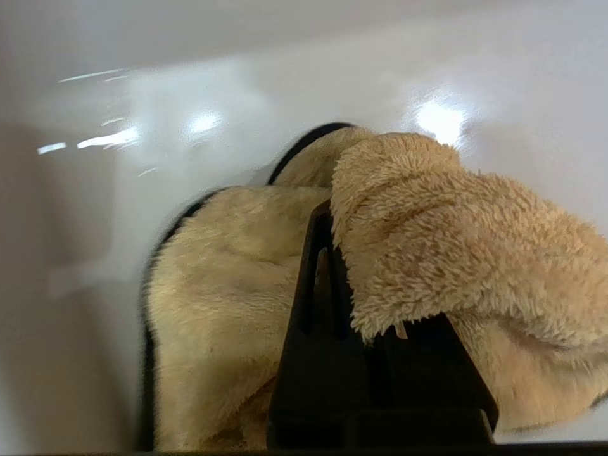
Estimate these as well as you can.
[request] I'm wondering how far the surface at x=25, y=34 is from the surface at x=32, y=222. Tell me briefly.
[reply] Looks like 6.4cm.
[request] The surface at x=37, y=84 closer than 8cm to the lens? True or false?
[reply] False
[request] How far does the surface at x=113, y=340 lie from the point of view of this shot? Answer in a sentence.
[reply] The depth is 16.6cm.
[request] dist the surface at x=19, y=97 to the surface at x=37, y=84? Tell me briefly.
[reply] About 0.7cm.
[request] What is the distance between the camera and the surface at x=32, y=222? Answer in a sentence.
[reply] It's about 14.8cm away.
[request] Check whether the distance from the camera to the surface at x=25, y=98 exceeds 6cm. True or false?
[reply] True
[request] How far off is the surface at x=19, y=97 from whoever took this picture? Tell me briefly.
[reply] Somewhere near 14.4cm.
